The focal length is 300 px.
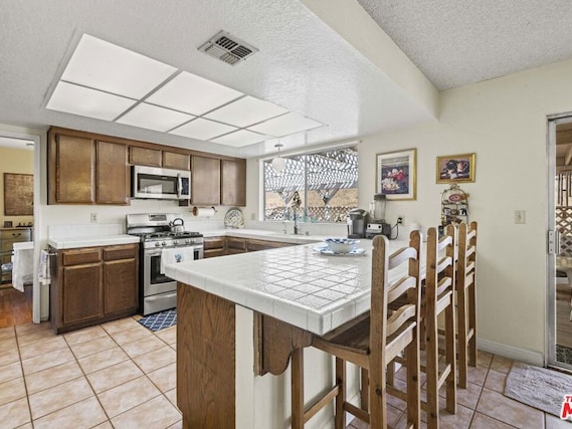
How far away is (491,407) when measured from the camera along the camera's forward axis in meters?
1.82

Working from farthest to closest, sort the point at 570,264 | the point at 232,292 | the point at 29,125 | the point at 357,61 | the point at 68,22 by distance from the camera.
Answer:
1. the point at 29,125
2. the point at 570,264
3. the point at 357,61
4. the point at 68,22
5. the point at 232,292

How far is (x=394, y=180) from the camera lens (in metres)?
3.17

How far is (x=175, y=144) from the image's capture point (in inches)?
155

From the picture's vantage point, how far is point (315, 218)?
13.6 feet

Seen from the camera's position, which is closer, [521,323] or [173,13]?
[173,13]

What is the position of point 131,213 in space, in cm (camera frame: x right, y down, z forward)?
(-206, -1, 394)

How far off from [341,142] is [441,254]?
2060 mm

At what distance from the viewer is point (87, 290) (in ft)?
10.2

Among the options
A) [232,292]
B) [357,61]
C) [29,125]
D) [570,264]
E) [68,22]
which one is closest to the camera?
[232,292]

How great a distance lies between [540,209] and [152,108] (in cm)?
328

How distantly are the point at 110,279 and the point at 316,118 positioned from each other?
278cm

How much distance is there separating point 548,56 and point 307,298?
8.58 feet

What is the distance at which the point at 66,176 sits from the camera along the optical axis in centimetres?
319

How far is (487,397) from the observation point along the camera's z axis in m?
1.91

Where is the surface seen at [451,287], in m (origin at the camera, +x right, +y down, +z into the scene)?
(0.98, 0.43, 1.73)

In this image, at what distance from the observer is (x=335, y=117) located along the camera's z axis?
8.98ft

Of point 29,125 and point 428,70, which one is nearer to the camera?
point 428,70

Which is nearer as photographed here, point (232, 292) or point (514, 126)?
point (232, 292)

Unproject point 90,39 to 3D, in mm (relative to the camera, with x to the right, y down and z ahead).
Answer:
(-1012, -907, 1540)

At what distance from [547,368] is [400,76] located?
248 cm

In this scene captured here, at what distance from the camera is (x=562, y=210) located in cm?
231

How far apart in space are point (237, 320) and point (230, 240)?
3.22m
